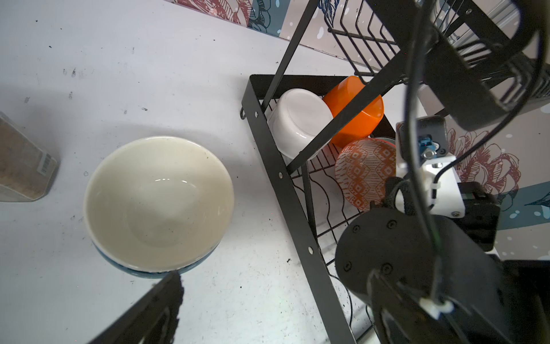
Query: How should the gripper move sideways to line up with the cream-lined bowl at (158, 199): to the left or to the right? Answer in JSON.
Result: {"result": "left"}
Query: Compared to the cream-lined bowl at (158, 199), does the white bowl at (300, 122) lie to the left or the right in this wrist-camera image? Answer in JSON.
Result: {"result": "right"}
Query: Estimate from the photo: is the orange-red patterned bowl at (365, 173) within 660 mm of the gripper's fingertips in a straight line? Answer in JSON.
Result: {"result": true}
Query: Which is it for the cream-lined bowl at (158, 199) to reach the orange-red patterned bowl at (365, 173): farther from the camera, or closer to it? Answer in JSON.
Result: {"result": "farther"}
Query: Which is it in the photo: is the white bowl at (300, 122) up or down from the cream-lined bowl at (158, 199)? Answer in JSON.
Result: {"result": "up"}
